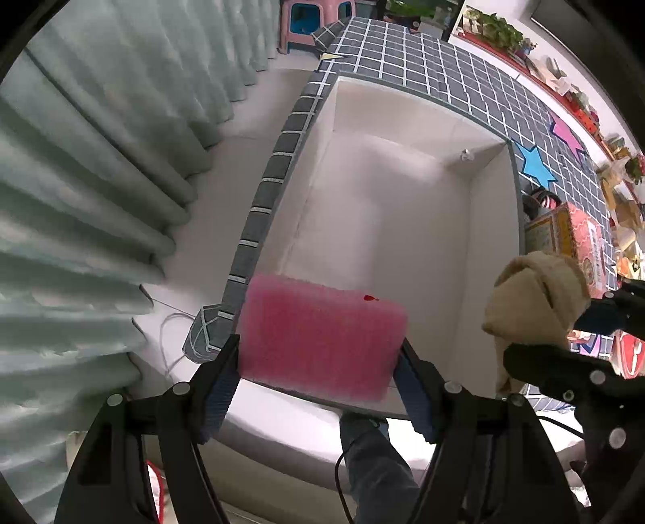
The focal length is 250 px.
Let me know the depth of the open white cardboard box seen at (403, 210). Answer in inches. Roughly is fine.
I'd estimate 10 in.

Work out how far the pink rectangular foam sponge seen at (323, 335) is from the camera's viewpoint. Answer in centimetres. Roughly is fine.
I'd estimate 10 cm.

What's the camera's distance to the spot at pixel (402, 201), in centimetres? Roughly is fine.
About 26 cm from the camera.

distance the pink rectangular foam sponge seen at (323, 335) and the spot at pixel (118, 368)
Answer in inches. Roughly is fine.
It's about 36 in.

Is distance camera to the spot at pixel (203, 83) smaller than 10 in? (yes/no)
No

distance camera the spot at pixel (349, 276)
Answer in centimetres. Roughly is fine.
I'd estimate 24 cm.

